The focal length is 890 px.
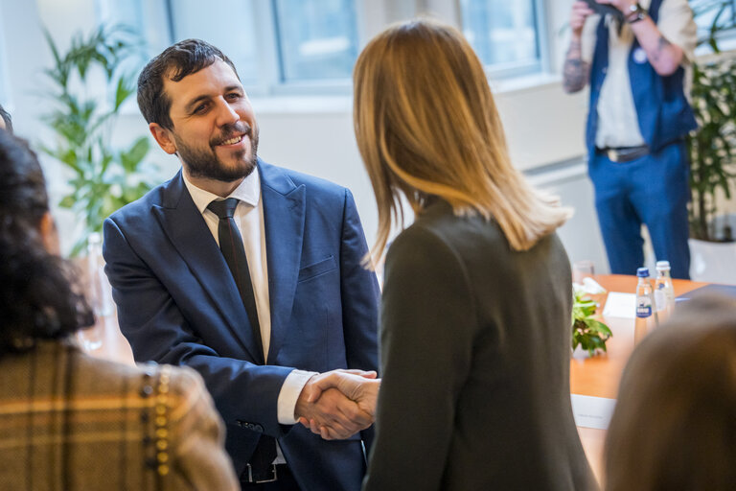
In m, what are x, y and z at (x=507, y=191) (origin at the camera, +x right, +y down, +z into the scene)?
(0.21, -0.08, 1.33)

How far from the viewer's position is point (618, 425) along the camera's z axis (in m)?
0.89

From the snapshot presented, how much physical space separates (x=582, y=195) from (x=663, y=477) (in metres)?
4.91

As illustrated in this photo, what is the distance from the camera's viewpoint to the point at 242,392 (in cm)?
182

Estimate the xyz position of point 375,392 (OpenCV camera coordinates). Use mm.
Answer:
(15, 300, 1807)

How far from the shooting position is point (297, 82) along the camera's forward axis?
649cm

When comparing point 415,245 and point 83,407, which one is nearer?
point 83,407

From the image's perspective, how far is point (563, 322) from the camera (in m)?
1.37

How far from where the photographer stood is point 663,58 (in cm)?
385

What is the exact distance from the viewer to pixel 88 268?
12.5 ft

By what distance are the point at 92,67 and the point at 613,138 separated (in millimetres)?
4279

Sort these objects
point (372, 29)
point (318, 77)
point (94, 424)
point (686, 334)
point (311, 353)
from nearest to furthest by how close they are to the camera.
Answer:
point (686, 334) < point (94, 424) < point (311, 353) < point (372, 29) < point (318, 77)

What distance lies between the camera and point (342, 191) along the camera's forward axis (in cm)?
209

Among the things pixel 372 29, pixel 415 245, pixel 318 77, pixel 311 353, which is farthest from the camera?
pixel 318 77

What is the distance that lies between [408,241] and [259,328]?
78cm

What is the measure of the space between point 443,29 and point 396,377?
52 centimetres

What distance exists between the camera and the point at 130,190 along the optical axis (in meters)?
5.68

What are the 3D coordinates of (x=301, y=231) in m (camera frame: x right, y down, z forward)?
(-0.15, -0.03, 1.98)

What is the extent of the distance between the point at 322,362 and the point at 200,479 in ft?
3.03

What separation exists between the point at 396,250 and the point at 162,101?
0.97 meters

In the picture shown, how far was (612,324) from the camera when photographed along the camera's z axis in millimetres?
2613

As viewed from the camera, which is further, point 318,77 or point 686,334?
point 318,77
